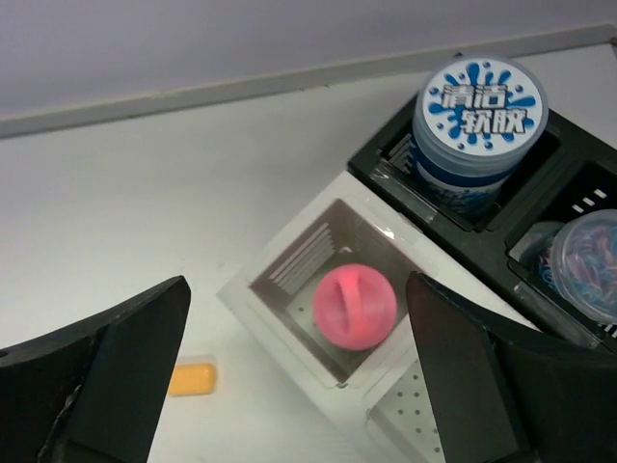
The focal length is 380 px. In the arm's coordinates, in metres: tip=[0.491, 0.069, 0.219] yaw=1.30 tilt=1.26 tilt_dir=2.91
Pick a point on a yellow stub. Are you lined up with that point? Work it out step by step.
Yellow stub: at (194, 378)
Spot straight below the gripper: (311, 305)
Gap right in the image: about -0.115 m
Gap up in the image: about -0.031 m
Image right, in the arm's axes = (cos(yaw), sin(yaw)) = (cos(1.30), sin(1.30)) = (0.267, 0.964)
Image up, in the arm's axes = (-sin(yaw), cos(yaw)) = (-0.964, 0.267)
Move = gap right * image right + gap up * image up = -0.115 * (0.267, 0.964) + (-0.031) * (-0.964, 0.267) = (-0.001, -0.119) m
New position = tip + move = (0.491, 0.069) + (-0.001, -0.119) = (0.490, -0.050) m
Distance to move = sqrt((-0.001)^2 + (-0.119)^2) = 0.119 m
Lined up (within 0.02 m)? 0.119 >= 0.02, so no
